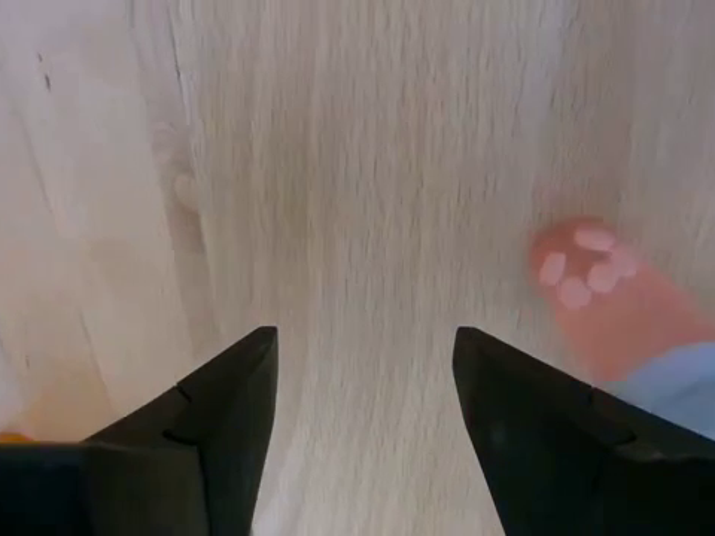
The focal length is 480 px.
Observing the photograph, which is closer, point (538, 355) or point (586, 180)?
point (586, 180)

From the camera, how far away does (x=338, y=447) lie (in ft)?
0.544

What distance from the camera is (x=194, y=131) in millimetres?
119

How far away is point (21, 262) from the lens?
189 millimetres

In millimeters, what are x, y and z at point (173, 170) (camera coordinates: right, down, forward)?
(-66, -35, 169)

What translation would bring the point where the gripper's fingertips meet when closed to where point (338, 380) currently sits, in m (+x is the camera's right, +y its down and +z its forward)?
(-0.008, 0.016, 0.043)

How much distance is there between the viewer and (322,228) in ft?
0.426

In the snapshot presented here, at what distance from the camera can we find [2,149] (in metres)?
0.168

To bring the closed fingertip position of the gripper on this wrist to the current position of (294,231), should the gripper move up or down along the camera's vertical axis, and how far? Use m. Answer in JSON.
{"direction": "up", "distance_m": 0.030}

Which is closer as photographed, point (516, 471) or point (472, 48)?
point (516, 471)

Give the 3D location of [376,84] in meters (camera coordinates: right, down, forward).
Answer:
(0.004, -0.043, 0.113)

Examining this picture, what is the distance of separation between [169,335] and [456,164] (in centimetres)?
14.3

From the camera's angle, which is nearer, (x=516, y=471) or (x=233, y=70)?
(x=516, y=471)

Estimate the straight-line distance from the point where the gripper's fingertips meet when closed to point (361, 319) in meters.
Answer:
0.033

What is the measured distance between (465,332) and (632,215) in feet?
0.186

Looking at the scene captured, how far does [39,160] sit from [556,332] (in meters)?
0.186

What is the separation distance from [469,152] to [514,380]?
0.200ft

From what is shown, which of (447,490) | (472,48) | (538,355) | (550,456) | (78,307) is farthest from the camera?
(78,307)

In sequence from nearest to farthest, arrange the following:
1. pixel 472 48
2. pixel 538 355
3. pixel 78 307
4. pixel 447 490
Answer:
pixel 472 48, pixel 538 355, pixel 447 490, pixel 78 307

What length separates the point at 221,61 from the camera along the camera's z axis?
11.2 cm

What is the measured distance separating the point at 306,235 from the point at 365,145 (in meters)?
0.029

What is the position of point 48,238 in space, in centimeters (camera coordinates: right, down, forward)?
(-12.4, -1.2, 18.4)

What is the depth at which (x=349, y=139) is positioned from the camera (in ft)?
0.391

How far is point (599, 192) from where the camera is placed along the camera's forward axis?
0.123m

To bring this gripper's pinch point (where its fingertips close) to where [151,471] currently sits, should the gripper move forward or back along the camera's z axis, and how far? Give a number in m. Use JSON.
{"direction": "back", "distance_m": 0.063}

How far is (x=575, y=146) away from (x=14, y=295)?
0.219 metres

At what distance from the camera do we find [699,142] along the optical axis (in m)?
0.117
